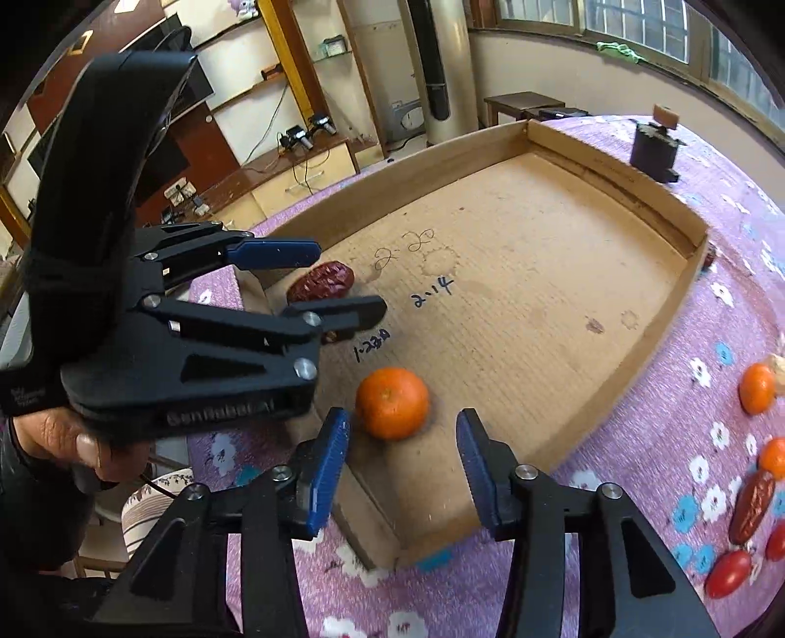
Provide the 3D position vector of the big red date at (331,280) in the camera's frame, axes x right, y down, z forward, in centimeters.
(-4.0, -3.3, 17.1)

